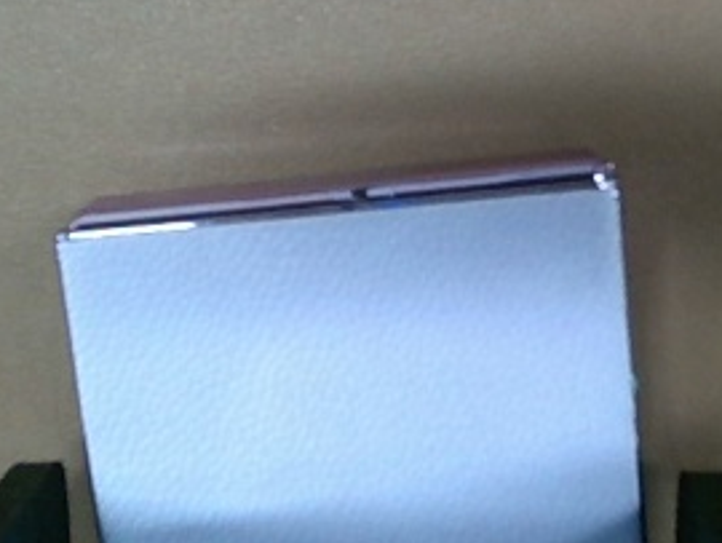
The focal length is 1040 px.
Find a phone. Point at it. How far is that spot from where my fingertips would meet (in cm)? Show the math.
Where the fingertips would meet: pixel (382, 496), depth ≈ 16.4 cm
Phone: pixel (359, 450), depth ≈ 13.2 cm
Forward = object depth - fingertip depth = 13.2 - 16.4 = -3.2 cm
Right of the fingertips ≈ -0.1 cm
Down from the fingertips ≈ -1.7 cm
Total distance = √(forward² + right² + down²) = √((-3.2)² + (-0.1)² + (-1.7)²) = 3.6 cm
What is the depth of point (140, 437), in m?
0.132
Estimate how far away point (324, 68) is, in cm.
14.6
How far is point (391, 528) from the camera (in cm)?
13.4
